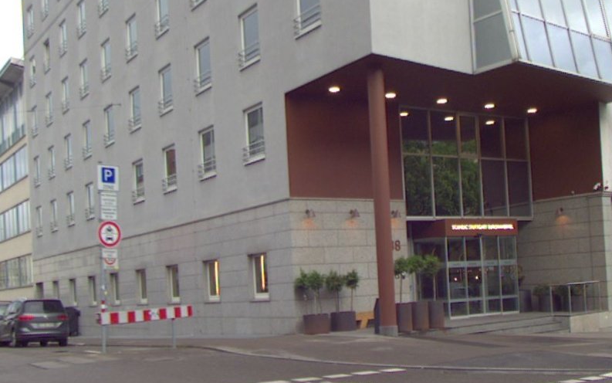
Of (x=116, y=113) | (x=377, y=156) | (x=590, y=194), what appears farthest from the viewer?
(x=116, y=113)

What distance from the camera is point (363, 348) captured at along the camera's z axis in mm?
15873

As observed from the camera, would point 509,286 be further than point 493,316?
Yes

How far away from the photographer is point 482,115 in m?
27.0

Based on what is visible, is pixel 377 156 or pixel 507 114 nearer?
pixel 377 156

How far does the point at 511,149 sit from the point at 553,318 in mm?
6937

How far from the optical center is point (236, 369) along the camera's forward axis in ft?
42.2

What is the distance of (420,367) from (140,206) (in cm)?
1923

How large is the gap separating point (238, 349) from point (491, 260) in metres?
11.6

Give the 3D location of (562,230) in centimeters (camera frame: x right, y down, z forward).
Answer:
(849, 129, 2593)

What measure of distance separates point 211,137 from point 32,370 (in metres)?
13.5

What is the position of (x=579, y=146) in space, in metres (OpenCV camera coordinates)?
(8.84, -1.36, 25.66)

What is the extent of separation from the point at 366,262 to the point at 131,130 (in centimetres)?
1326

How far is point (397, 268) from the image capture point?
19.3 m

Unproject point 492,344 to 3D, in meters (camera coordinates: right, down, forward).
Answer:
(3.99, 3.15, 16.44)

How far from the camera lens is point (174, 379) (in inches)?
454

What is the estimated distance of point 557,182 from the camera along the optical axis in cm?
2620

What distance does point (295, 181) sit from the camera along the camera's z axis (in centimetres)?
2136

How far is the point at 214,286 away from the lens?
2556 cm

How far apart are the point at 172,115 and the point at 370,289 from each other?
10203mm

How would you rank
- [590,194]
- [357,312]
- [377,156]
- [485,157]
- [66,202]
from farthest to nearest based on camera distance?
[66,202], [485,157], [590,194], [357,312], [377,156]

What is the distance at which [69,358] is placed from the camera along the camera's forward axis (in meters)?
15.9
